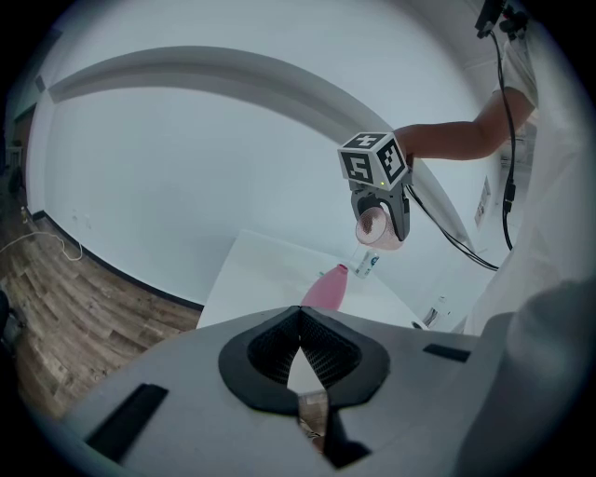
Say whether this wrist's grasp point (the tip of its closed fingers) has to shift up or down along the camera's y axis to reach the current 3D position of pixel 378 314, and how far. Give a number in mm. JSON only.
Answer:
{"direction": "down", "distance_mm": 213}

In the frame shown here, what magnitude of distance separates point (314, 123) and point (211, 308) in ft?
2.62

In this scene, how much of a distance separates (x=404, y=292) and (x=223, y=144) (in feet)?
6.11

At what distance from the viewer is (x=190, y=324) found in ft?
2.41

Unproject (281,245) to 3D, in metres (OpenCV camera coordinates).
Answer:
(-0.080, 0.032, 0.646)

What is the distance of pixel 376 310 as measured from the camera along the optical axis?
43.8 cm

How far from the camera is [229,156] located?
55.5 cm

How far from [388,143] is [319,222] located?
0.59 metres

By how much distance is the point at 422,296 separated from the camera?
1.36 metres

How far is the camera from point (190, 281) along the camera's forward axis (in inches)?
29.41

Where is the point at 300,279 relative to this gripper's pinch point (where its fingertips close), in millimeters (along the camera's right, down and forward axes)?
(-4, 80, 332)

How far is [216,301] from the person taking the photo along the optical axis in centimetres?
24.4

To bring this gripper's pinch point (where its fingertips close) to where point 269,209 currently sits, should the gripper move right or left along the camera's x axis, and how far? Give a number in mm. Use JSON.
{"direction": "left", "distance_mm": 154}

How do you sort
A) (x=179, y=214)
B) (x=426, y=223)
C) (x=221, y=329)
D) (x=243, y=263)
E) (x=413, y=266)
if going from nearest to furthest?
1. (x=221, y=329)
2. (x=243, y=263)
3. (x=179, y=214)
4. (x=426, y=223)
5. (x=413, y=266)

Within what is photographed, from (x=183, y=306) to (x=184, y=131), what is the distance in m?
1.11

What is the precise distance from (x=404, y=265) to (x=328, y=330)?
132.8 centimetres

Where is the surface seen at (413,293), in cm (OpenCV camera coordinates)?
(128.9, 61.3, 126.4)

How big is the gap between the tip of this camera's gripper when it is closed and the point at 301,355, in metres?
0.19

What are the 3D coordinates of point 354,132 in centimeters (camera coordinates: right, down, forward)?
(28.8, -55.2, 60.4)

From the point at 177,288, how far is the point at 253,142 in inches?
39.84

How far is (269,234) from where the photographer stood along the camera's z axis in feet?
2.38

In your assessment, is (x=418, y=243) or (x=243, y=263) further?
(x=418, y=243)

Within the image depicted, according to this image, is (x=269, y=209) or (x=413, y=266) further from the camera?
(x=413, y=266)

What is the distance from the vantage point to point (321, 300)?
0.922 feet

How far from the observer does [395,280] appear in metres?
1.09

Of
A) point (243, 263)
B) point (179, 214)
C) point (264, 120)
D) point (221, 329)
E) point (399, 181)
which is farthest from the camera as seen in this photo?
point (179, 214)

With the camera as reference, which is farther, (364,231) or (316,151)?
(316,151)
